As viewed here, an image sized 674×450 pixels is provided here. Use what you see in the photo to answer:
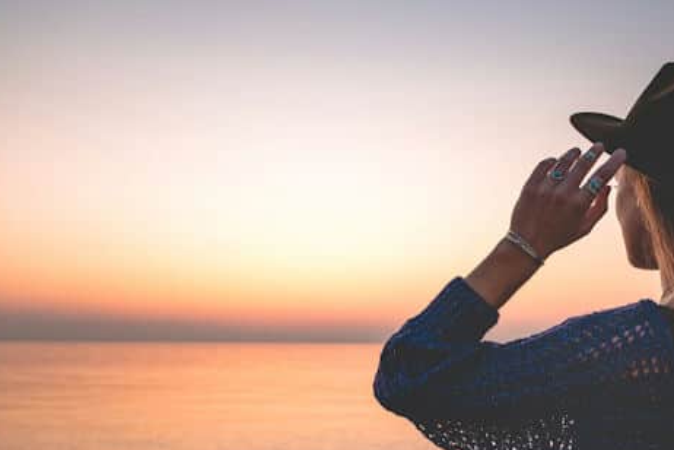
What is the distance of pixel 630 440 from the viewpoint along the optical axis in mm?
942

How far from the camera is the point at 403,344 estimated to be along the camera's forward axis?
1042 millimetres

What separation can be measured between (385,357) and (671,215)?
0.50 meters

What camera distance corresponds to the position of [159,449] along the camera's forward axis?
1839 inches

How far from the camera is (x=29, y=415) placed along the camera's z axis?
6540 centimetres

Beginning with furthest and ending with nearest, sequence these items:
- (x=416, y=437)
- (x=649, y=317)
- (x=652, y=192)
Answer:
(x=416, y=437) > (x=652, y=192) > (x=649, y=317)

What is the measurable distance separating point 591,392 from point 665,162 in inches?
16.3

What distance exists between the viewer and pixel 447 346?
102 centimetres

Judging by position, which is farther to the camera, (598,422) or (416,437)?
(416,437)

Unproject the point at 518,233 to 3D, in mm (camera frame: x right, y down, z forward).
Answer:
(264, 12, 1065)

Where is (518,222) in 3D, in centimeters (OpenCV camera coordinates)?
(26, 0, 106)

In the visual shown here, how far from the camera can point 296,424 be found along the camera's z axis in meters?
60.4

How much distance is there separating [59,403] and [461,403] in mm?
84900

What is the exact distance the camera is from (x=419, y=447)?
47581 mm

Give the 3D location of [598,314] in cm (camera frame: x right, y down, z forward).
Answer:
(36, 12, 98)

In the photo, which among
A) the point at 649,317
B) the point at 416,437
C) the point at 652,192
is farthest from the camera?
the point at 416,437

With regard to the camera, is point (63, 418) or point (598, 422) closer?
point (598, 422)

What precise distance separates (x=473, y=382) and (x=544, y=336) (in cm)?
11

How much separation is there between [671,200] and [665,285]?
0.13 m

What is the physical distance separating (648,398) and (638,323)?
0.10 meters

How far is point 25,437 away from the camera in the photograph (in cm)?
5044

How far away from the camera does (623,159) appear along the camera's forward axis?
1.04m

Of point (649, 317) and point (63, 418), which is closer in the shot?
point (649, 317)
